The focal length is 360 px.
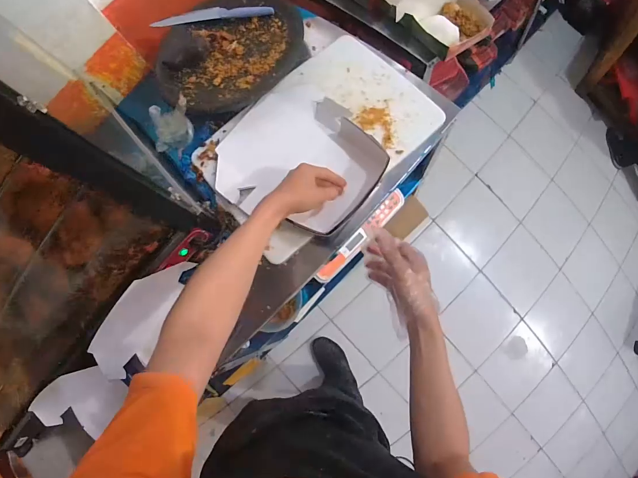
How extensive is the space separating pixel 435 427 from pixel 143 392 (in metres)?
0.388

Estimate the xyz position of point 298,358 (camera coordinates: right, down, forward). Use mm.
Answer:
(-78, 508, 1446)

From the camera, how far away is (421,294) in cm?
50.1

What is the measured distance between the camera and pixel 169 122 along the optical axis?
693 mm

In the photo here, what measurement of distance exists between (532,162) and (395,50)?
3.676 feet

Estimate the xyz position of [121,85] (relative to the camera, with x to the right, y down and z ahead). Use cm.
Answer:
(-49.9, -39.3, 74.1)

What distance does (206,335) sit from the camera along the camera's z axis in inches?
15.01

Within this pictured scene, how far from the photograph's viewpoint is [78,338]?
52.7 centimetres

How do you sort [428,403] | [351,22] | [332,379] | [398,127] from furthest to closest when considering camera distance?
[332,379]
[351,22]
[398,127]
[428,403]

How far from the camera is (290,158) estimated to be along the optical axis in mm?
662

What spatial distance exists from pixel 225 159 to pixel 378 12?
508 millimetres

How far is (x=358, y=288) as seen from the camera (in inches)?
58.31

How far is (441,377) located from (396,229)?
680mm

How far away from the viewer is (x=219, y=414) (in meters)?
1.371

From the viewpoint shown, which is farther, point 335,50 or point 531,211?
point 531,211

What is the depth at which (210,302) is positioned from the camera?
396 mm

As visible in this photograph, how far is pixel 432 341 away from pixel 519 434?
1412mm

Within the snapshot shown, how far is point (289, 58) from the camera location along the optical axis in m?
0.673

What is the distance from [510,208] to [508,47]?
0.798 meters

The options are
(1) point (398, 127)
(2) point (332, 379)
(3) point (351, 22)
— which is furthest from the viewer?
(2) point (332, 379)

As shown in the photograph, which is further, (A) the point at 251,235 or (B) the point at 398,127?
(B) the point at 398,127

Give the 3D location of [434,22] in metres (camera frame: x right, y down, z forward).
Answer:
(0.272, -0.477, 0.657)

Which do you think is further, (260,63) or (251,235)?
(260,63)
